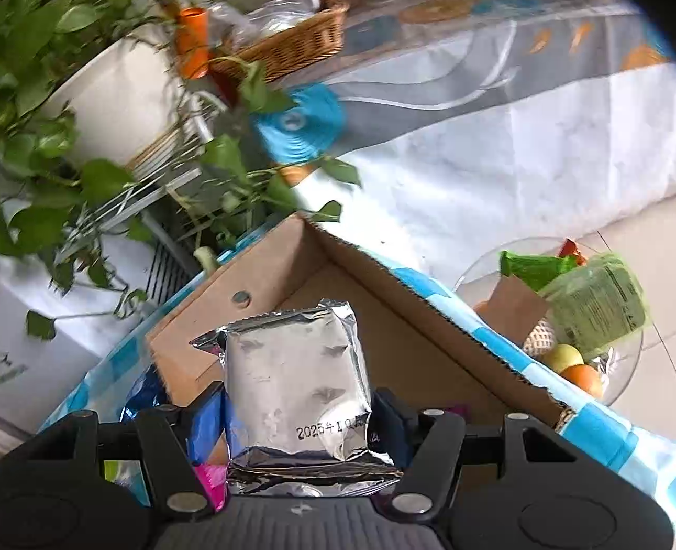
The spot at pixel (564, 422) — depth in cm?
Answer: 15.5 cm.
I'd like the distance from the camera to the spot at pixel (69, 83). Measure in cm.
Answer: 27.9 cm.
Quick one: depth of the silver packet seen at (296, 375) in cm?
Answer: 12.2 cm.
